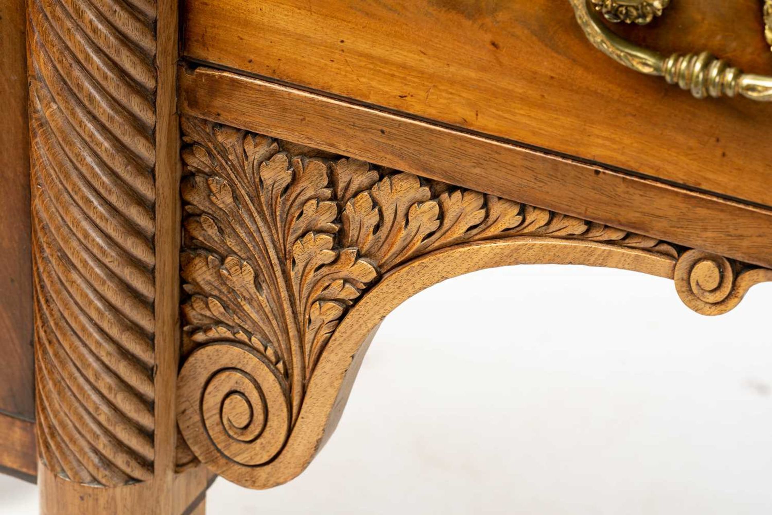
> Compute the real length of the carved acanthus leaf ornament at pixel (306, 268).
Probably 19.0 centimeters.
